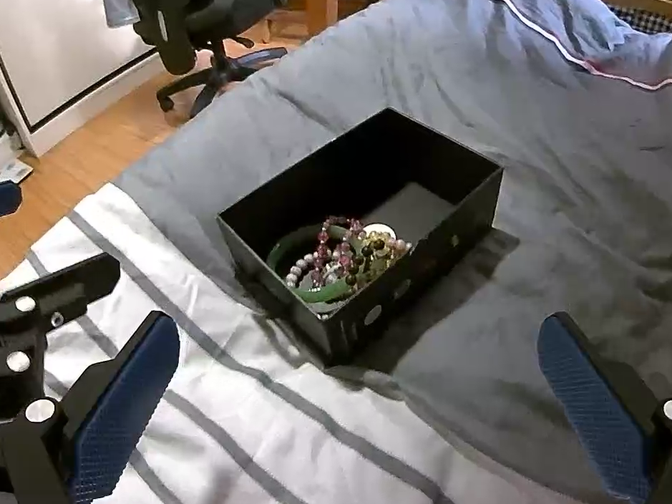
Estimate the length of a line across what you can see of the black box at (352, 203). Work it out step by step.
Physical size: about 13.0 cm
Edge pixels: (309, 155), (427, 286)
Size in pixels = sqrt((427 - 309)^2 + (286 - 155)^2) = 176 px
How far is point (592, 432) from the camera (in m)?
0.075
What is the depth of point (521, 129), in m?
0.405
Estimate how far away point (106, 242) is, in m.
0.294
